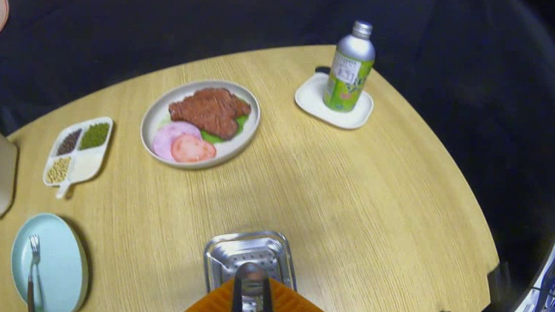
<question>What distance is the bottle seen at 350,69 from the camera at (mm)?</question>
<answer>I'd estimate 324mm.</answer>
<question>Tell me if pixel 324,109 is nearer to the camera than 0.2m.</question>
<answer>no</answer>
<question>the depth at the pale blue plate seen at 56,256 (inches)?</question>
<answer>8.8in.</answer>
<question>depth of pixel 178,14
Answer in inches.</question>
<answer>Close to 18.2in.</answer>
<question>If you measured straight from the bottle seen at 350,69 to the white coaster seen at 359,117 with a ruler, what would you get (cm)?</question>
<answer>~12.1cm</answer>
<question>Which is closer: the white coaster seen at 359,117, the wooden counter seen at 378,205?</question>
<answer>the wooden counter</answer>
